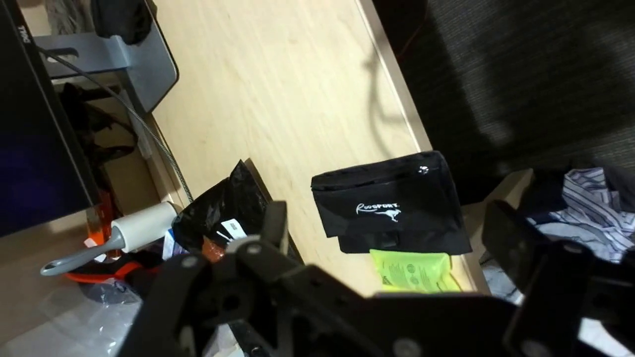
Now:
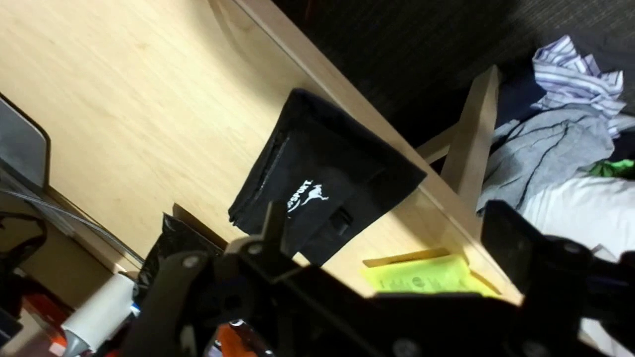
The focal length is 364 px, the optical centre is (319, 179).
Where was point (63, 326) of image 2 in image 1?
[113, 222]
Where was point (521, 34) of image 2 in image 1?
[563, 152]
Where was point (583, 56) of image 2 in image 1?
[610, 190]
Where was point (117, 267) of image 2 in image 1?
[168, 197]
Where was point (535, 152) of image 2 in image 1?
hidden
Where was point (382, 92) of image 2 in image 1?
hidden
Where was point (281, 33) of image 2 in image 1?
[389, 66]
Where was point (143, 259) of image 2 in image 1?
[192, 198]
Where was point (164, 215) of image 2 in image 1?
[239, 163]
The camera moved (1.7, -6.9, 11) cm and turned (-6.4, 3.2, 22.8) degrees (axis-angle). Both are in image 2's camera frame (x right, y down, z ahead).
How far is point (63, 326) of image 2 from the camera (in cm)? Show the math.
Match in image 1: (113, 222)
Lens distortion: small
Without the rotation = (113, 222) rotated by (6.4, -3.2, -22.8) degrees = (116, 264)
Shift in y = 264 - 326 = -62 px
Pixels from centre = 264 - 179 = 85 px
Depth = (focal length * move down - pixels from centre * move ahead) / shift = (364 * (-6.9) - 85 * 11) / (-62) = (-2511.6 - 935) / (-62) = -3446.6 / (-62) = 55.6 cm
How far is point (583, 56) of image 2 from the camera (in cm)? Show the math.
Match in image 1: (610, 190)
Lens distortion: small
Without the rotation = (610, 190) rotated by (6.4, -3.2, -22.8) degrees = (558, 43)
Shift in x = 558 - 583 = -25 px
Pixels from centre = 558 - 319 = 239 px
Depth = (focal length * move right - pixels from centre * move ahead) / shift = (364 * 1.7 - 239 * 11) / (-25) = (618.8 - 2629) / (-25) = -2010.2 / (-25) = 80.4 cm
